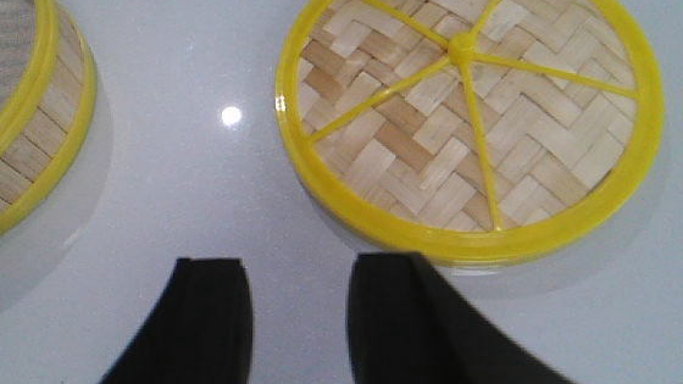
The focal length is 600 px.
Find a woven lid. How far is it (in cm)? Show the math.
Position in the image: (470, 105)
Edge pixels: (277, 100), (661, 100)
Apparent size = 661 - 277 = 384 px
Real size ≈ 21.7 cm
Distance = focal length · real size / apparent size = 600 · 21.7 / 384 = 33.9 cm
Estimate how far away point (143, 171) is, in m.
0.381
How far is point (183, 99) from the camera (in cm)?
40.2
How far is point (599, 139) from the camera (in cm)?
32.4
